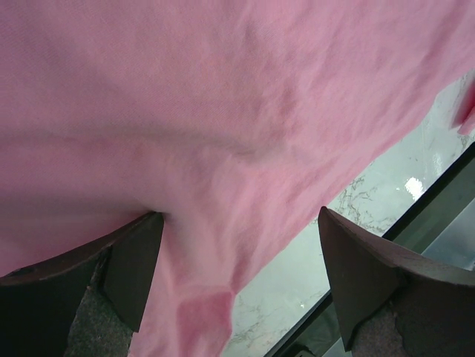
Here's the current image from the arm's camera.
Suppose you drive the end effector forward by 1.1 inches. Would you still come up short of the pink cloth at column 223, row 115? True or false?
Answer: True.
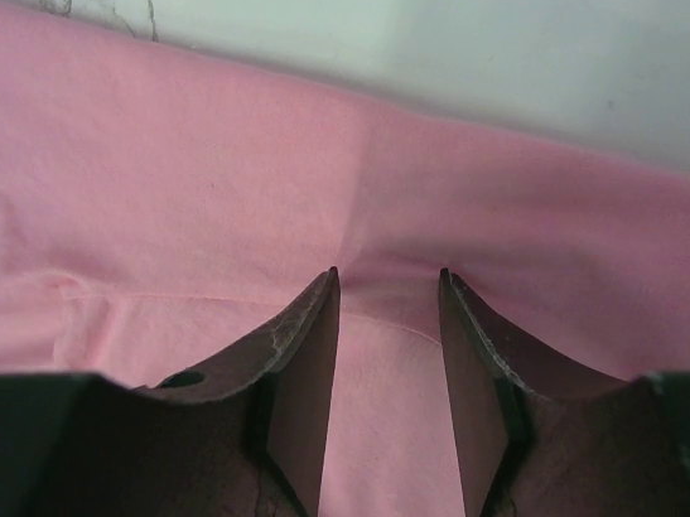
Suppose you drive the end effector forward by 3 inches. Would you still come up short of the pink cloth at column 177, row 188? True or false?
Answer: False.
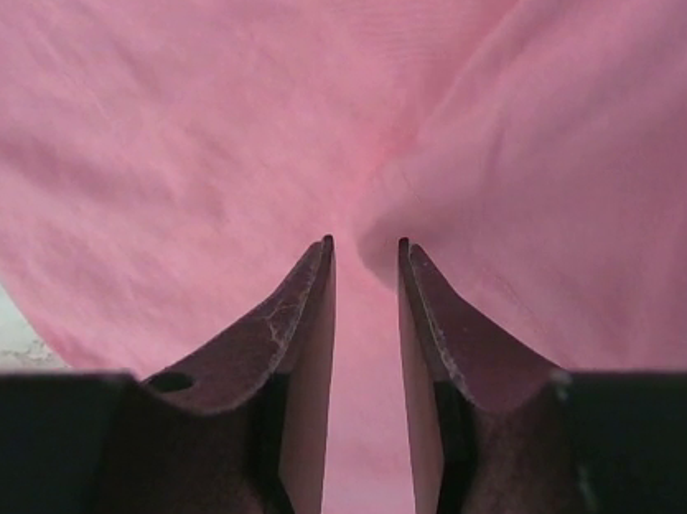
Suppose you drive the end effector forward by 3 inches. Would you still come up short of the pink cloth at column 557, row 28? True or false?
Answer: False.
